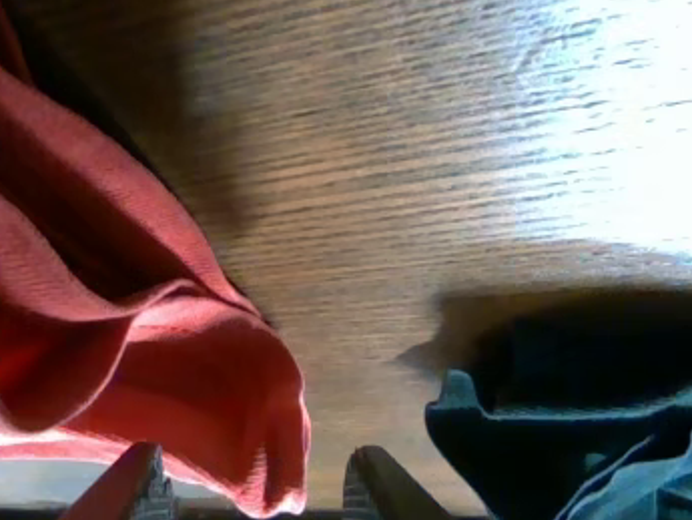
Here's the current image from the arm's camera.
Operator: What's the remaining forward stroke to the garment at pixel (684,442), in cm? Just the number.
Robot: 3.8
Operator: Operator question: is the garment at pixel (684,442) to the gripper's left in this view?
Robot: Nope.
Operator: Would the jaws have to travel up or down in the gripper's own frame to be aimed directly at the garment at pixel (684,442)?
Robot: down
